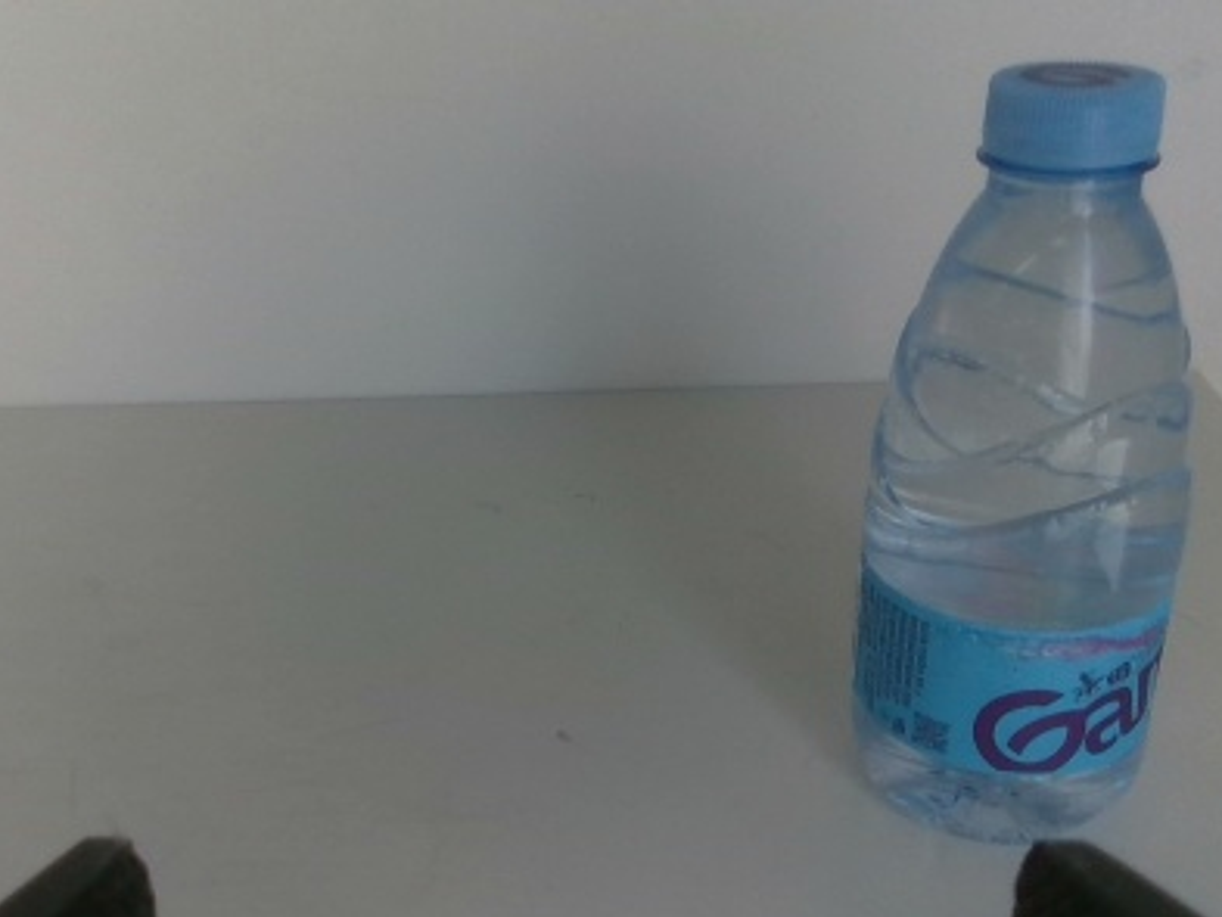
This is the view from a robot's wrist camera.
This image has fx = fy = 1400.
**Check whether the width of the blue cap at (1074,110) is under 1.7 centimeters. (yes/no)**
No.

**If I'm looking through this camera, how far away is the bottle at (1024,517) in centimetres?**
28.8

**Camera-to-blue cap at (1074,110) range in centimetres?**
25.6

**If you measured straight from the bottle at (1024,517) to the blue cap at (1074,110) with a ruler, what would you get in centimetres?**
8.0

